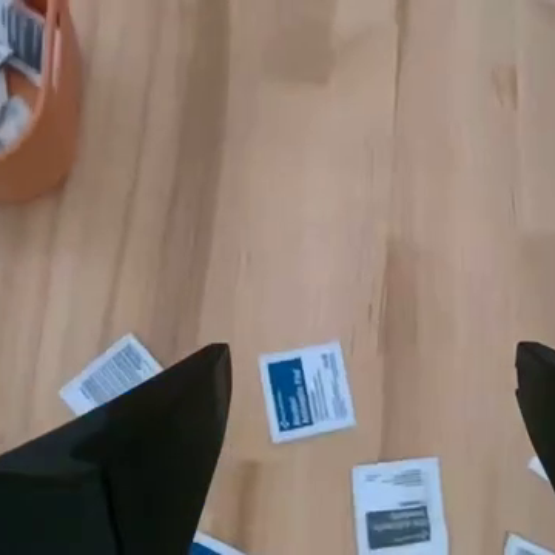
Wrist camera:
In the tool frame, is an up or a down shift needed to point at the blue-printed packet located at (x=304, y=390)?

down

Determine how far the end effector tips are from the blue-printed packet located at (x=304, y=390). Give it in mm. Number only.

191

